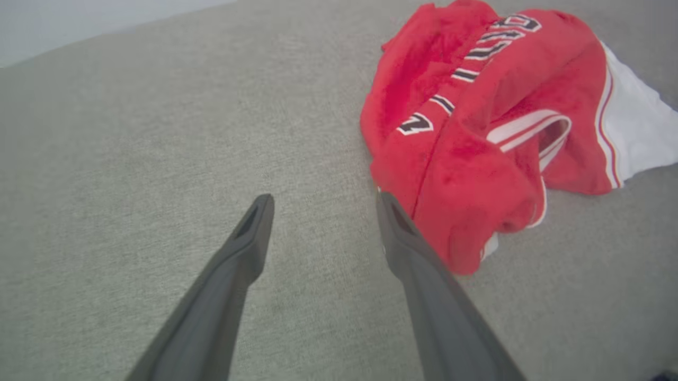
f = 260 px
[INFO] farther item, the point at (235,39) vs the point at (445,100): The point at (235,39)
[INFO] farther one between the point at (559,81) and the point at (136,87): The point at (136,87)
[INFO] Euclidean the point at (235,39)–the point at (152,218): 205 millimeters
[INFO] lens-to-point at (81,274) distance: 171 millimeters
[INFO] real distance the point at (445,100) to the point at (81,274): 273 millimeters
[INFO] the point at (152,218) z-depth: 186 millimeters
